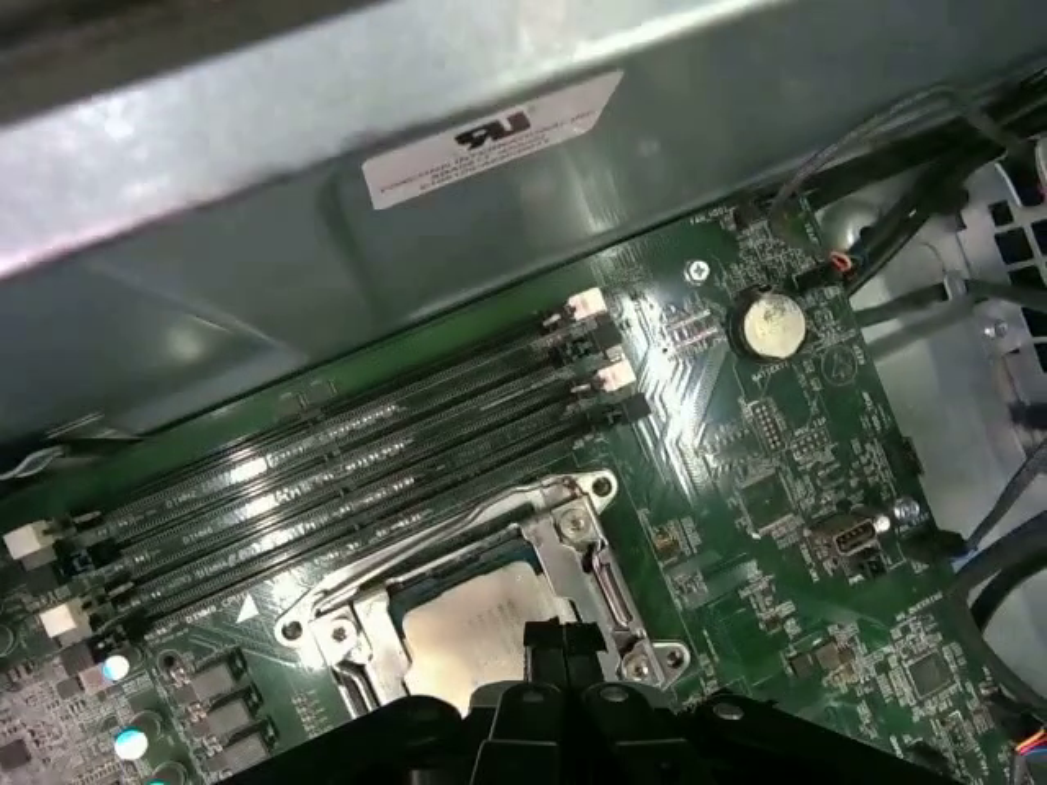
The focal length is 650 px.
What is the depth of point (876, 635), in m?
0.205
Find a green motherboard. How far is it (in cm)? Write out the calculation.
Pixel: (666, 368)
Edges: (11, 496), (921, 494)
Size in the image = √((921 - 11)² + (496 - 494)²) = 910 px
Real size ≈ 26.7 cm
Depth = focal length × real size / size in the image = 650 × 26.7 / 910 = 19.1 cm
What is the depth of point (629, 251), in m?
0.194
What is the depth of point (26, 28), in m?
0.031
